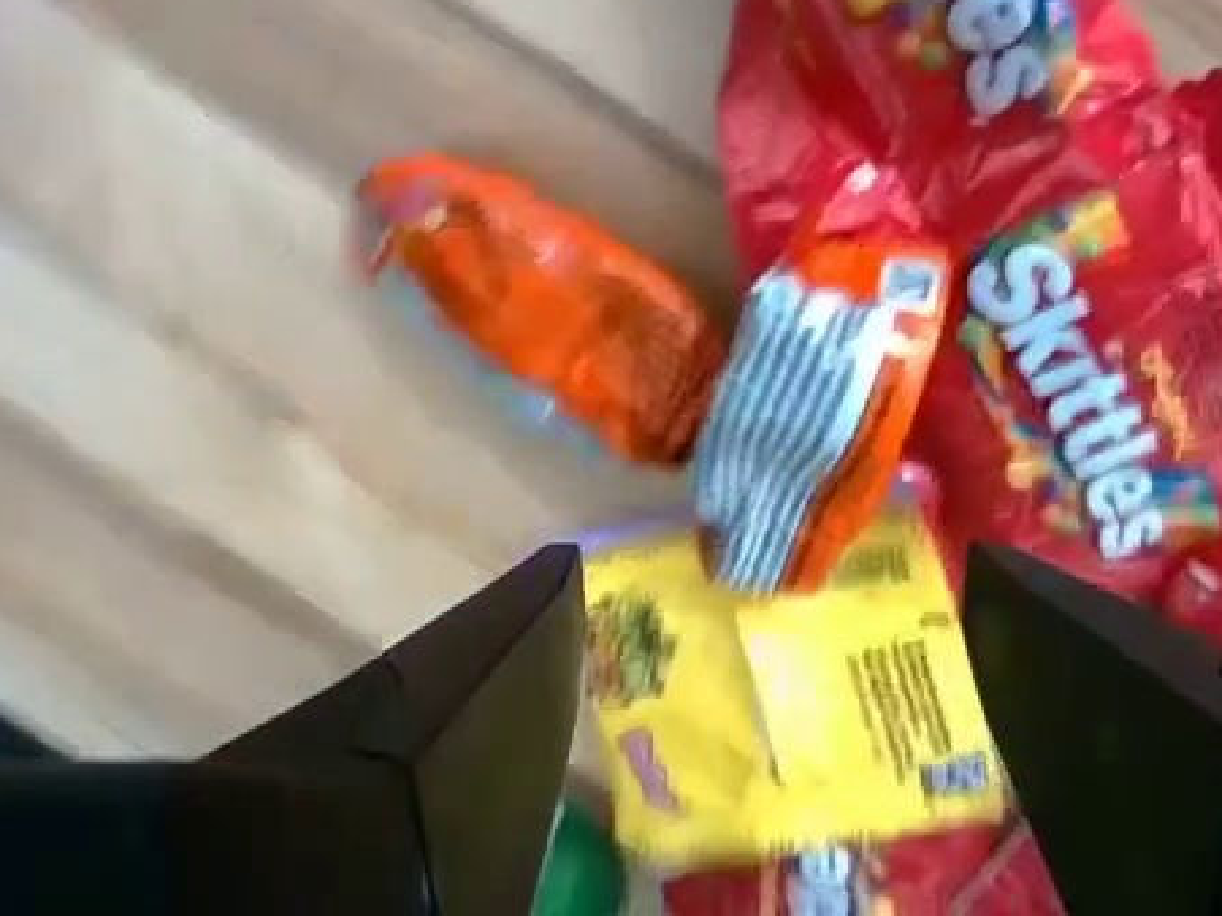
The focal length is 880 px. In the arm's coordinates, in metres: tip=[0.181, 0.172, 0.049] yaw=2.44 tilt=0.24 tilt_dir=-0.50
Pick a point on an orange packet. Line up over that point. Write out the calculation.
Orange packet: at (545, 299)
Spot straight below the gripper: (815, 478)
Gap right in the image ≈ -0.047 m
Gap up in the image ≈ 0.022 m
Image right, in the arm's axes = (cos(yaw), sin(yaw)) = (cos(2.44), sin(2.44)) = (-0.764, 0.645)
Image up, in the arm's axes = (-sin(yaw), cos(yaw)) = (-0.645, -0.764)
Move = gap right * image right + gap up * image up = -0.047 * (-0.764, 0.645) + 0.022 * (-0.645, -0.764) = (0.022, -0.047) m
Target = tip + move = (0.181, 0.172) + (0.022, -0.047) = (0.203, 0.125) m
Distance to move = sqrt(0.022^2 + (-0.047)^2) = 0.052 m
Lined up already (within 0.02 m)? 0.052 >= 0.02, so no
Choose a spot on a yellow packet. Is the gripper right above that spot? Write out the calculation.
Yellow packet: at (795, 687)
Spot straight below the gripper: (815, 478)
Gap right in the image ≈ -0.003 m
Gap up in the image ≈ -0.052 m
Image right, in the arm's axes = (cos(yaw), sin(yaw)) = (cos(2.44), sin(2.44)) = (-0.764, 0.645)
Image up, in the arm's axes = (-sin(yaw), cos(yaw)) = (-0.645, -0.764)
Move = gap right * image right + gap up * image up = -0.003 * (-0.764, 0.645) + (-0.052) * (-0.645, -0.764) = (0.036, 0.038) m
Target = tip + move = (0.181, 0.172) + (0.036, 0.038) = (0.217, 0.210) m
Distance to move = sqrt(0.036^2 + 0.038^2) = 0.052 m
Lined up (within 0.02 m)? 0.052 >= 0.02, so no
